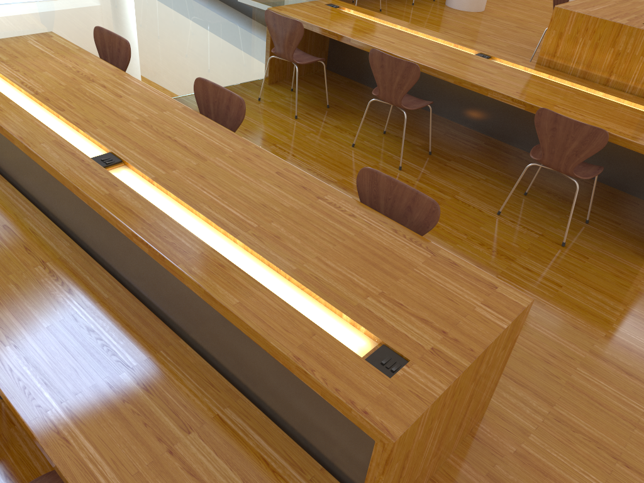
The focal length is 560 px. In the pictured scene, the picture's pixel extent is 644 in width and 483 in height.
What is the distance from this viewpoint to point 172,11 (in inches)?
154

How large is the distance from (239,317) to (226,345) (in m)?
0.20

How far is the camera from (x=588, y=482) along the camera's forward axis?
6.41ft

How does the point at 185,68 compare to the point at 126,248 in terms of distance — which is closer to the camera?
the point at 126,248

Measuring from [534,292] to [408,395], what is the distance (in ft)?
5.27

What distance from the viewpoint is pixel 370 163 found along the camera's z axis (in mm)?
3721

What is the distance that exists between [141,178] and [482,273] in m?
1.33

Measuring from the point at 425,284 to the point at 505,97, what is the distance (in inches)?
77.3

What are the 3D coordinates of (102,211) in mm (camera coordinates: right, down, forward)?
(-777, -106, 1971)

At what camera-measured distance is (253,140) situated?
382 centimetres

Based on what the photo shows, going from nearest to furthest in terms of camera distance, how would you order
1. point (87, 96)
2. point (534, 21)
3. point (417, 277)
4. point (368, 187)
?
point (417, 277) → point (368, 187) → point (87, 96) → point (534, 21)

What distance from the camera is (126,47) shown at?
3139mm

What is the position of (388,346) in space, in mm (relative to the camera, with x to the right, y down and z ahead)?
(187, 294, 1558)

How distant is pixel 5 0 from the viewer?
13150 millimetres

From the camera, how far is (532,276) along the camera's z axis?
289cm

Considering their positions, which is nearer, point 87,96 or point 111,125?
point 111,125

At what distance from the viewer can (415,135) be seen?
4.15 m

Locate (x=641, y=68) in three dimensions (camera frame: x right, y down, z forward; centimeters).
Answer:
(198, -107, 346)

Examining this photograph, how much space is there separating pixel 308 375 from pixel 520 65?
3.13 metres

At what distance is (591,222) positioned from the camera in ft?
11.1

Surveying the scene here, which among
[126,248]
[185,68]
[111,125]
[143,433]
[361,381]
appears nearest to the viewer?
[361,381]

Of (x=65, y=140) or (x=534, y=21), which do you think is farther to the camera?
(x=534, y=21)

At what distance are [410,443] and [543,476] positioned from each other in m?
0.81
